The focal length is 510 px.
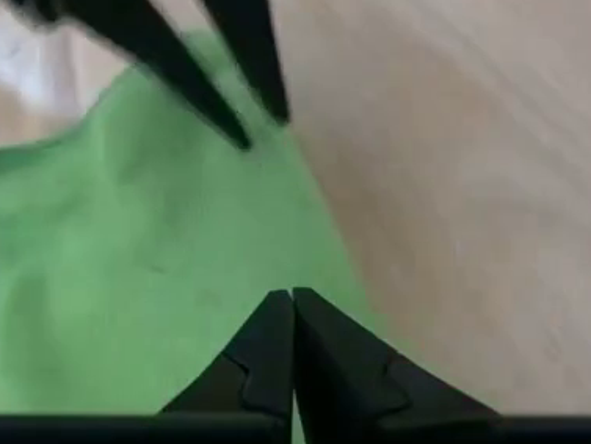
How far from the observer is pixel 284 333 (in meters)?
0.082

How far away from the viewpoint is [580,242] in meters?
0.144

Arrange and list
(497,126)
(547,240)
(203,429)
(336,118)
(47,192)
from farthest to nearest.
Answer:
1. (47,192)
2. (336,118)
3. (497,126)
4. (547,240)
5. (203,429)

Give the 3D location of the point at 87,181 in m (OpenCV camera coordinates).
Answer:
(-0.097, -0.019, 0.226)

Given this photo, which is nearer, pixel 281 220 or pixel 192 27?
pixel 281 220

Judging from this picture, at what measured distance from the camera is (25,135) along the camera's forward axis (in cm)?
28.9

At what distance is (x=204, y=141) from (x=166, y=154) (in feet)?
0.059

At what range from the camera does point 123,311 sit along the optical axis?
0.189 metres

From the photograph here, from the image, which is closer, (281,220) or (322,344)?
(322,344)

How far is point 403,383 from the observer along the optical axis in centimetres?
6.7

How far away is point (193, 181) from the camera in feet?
0.661

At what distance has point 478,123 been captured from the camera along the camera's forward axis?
17.2 centimetres

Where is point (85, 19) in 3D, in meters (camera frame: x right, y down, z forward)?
(-0.053, -0.051, 0.124)

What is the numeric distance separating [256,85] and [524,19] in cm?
9.7

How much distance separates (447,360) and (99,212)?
0.151m

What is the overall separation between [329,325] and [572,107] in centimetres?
11.9

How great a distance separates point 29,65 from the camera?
1.078ft

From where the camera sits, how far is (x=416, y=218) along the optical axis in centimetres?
16.6

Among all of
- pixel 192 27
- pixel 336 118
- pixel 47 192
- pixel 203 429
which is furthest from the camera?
pixel 192 27

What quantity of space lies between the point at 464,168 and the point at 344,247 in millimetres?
45

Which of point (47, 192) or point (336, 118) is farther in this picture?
point (47, 192)

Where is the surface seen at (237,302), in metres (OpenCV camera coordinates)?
(-0.020, 0.027, 0.172)

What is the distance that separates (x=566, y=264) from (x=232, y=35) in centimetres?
11.0
